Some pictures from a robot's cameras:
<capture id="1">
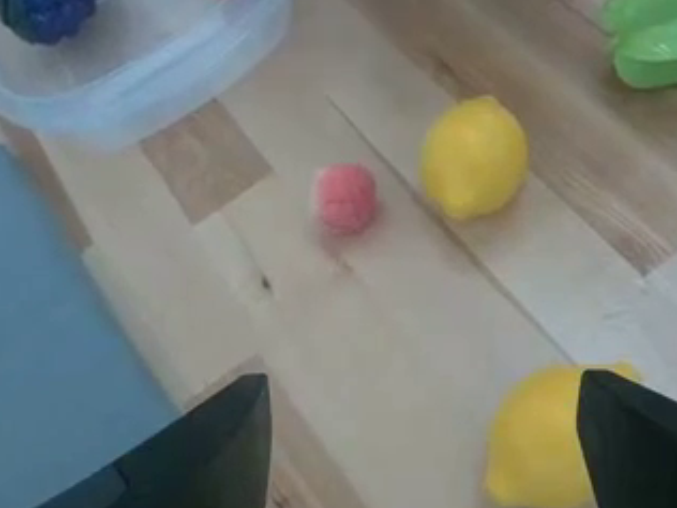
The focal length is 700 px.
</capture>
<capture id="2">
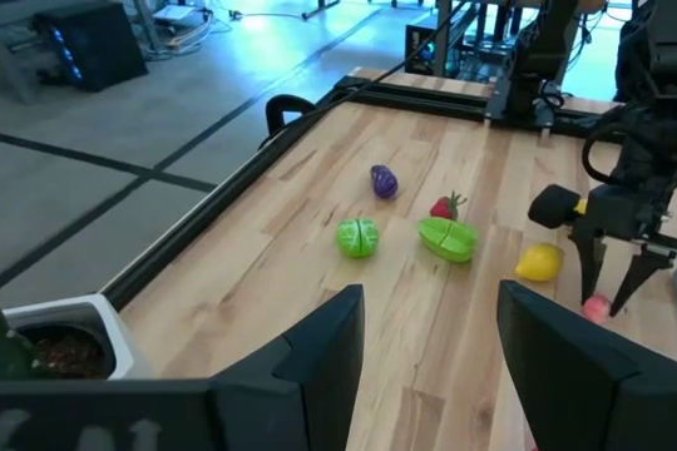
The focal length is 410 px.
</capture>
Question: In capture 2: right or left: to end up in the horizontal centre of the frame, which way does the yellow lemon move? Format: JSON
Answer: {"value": "left"}

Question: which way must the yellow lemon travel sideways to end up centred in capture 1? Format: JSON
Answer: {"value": "left"}

